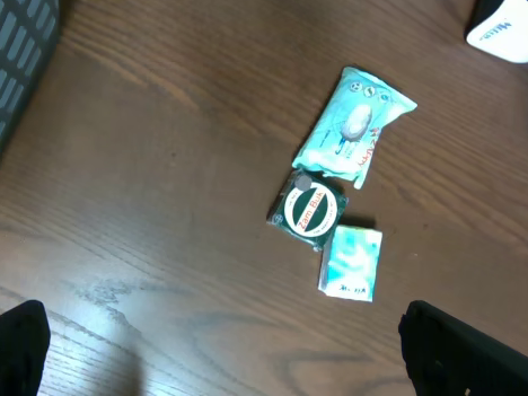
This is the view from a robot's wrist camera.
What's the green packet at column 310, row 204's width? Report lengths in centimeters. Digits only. 6.7
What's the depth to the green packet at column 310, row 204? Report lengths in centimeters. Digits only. 37.8
